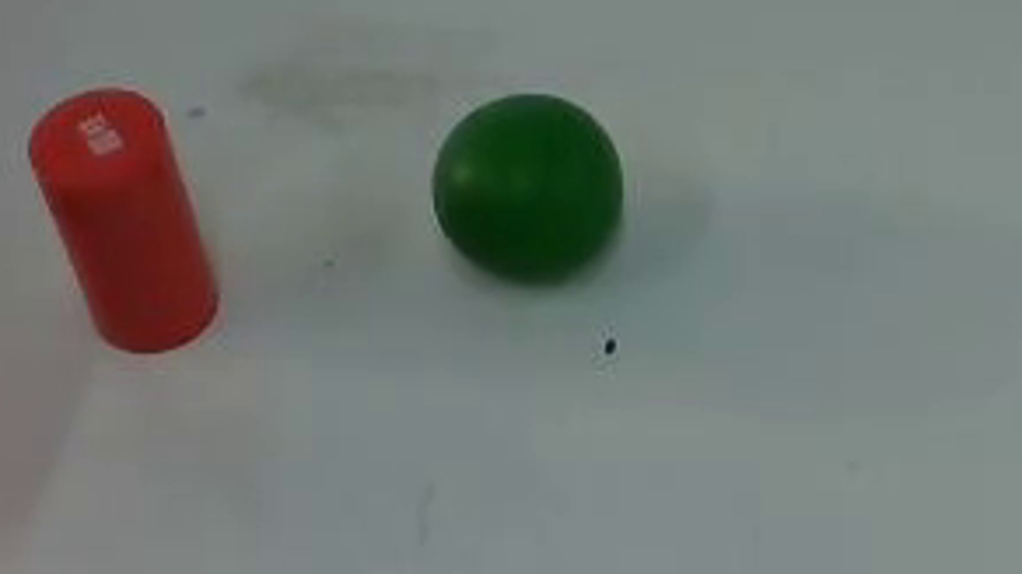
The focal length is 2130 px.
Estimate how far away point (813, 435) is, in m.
0.480
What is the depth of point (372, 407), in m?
0.486
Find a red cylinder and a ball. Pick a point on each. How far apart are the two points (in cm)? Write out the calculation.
Red cylinder: at (99, 152), depth ≈ 45.4 cm
Ball: at (530, 183), depth ≈ 48.6 cm
Difference across the image ≈ 8.9 cm
Depth difference = 48.6 − 45.4 = 3.2 cm
Straight-line distance = √(difference across the image² + depth difference²) = √(8.9² + 3.2²) = 9.5 cm
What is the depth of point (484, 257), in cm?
49.8
